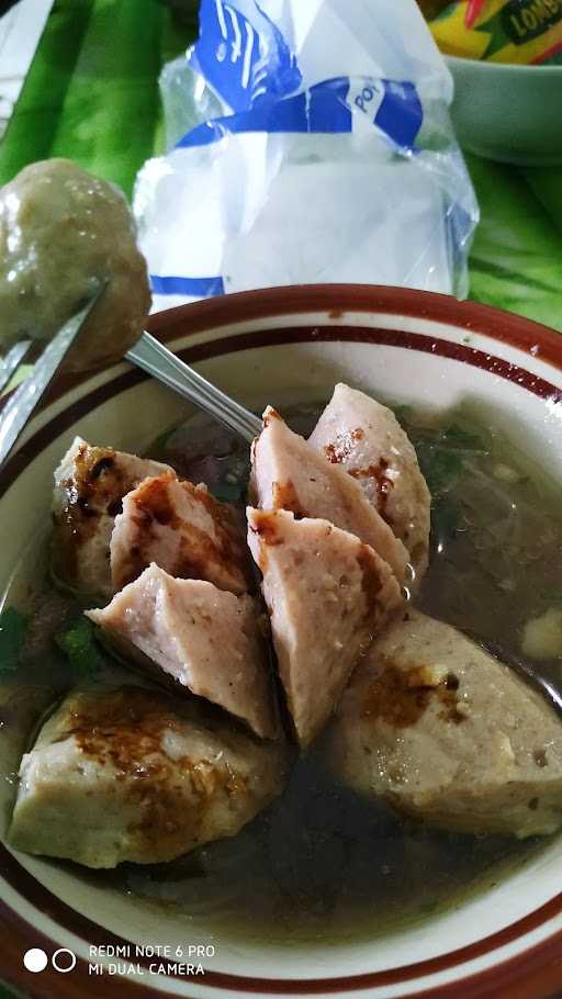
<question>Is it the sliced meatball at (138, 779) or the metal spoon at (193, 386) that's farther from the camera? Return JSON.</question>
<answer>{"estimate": "metal spoon"}</answer>
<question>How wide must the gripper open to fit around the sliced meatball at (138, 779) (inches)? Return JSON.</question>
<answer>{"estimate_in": 1.3}</answer>
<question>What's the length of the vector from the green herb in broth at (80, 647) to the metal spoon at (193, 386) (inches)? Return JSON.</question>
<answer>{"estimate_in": 2.7}</answer>
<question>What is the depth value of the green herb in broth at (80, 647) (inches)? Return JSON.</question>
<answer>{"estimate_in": 11.7}</answer>
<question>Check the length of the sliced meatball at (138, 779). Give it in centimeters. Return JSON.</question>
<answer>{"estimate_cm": 5.2}</answer>
